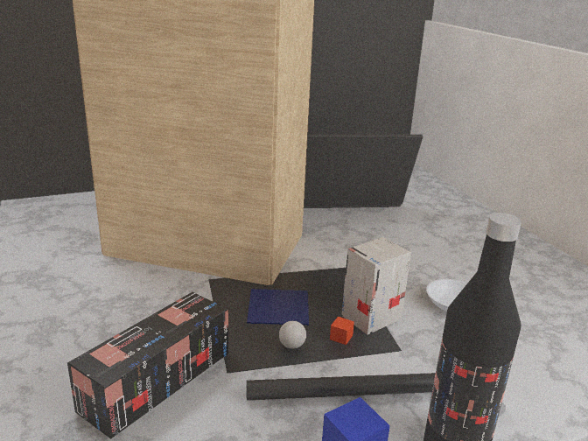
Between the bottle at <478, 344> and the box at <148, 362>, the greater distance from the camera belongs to the box.
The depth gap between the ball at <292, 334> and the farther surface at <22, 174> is 44.9 cm.
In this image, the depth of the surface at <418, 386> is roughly 74.9 cm.
